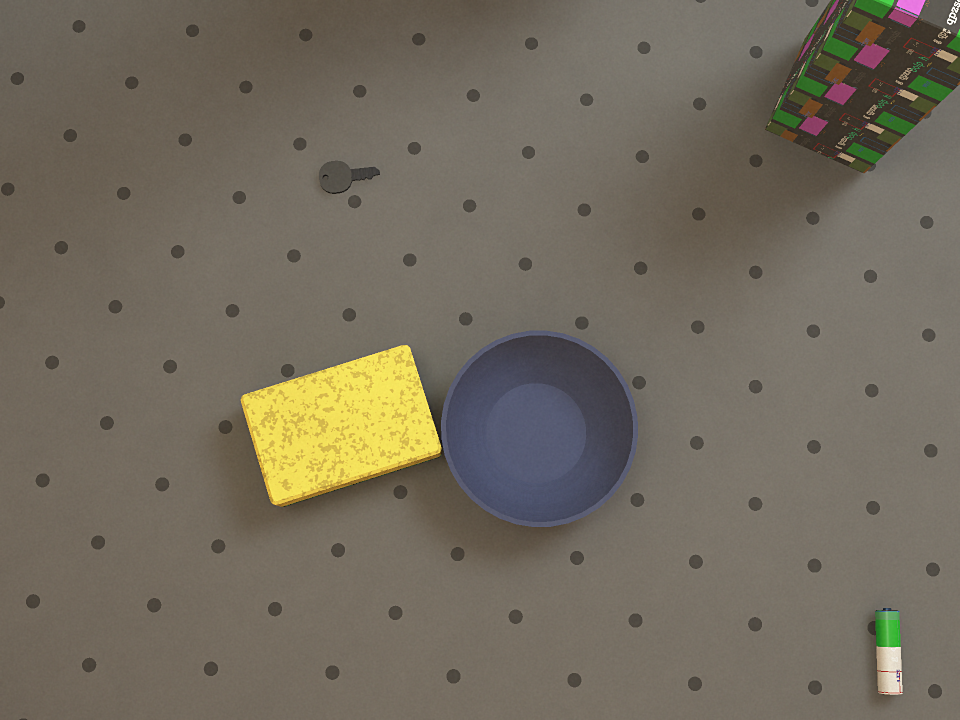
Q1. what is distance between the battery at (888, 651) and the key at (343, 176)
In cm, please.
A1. 44.8

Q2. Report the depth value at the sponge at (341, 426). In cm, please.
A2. 79.9

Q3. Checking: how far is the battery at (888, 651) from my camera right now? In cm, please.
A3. 80.8

